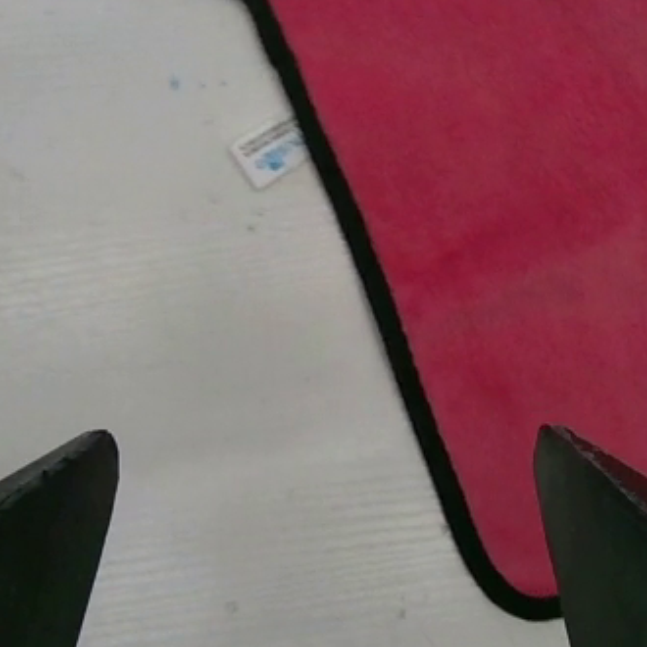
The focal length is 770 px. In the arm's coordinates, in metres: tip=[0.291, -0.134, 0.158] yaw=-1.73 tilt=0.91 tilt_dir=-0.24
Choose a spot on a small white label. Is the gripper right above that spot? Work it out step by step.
Small white label: at (267, 155)
Where the gripper would land: (306, 398)
Error right in the picture ~ -0.015 m
Error up in the picture ~ 0.095 m
Picture right, in the arm's axes = (cos(yaw), sin(yaw)) = (cos(-1.73), sin(-1.73)) = (-0.159, -0.987)
Picture up, in the arm's axes = (-sin(yaw), cos(yaw)) = (0.987, -0.159)
Move = error right * picture right + error up * picture up = -0.015 * (-0.159, -0.987) + 0.095 * (0.987, -0.159) = (0.096, 0.000) m
New position = tip + move = (0.291, -0.134) + (0.096, 0.000) = (0.387, -0.134) m
Length of the move = sqrt(0.096**2 + 0.000**2) = 0.096 m
Lined up (within 0.02 m)? 0.096 >= 0.02, so no
